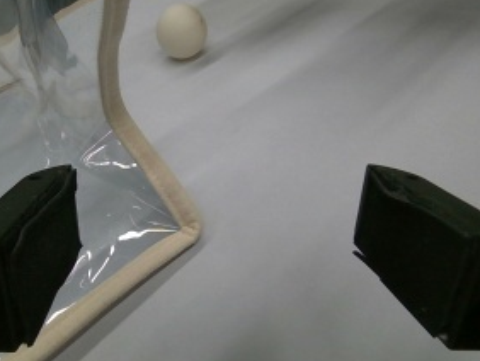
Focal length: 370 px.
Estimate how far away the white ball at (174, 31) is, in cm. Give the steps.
Real span ~ 3.7 cm
Edges: (157, 31), (206, 31)
Span in pixels = 206 - 157 = 49 px
Distance from the camera = focal length * real span / span in pixels = 370 * 3.7 / 49 = 27.9 cm
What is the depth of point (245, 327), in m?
0.140
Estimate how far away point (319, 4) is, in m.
0.337
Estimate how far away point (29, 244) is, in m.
0.074
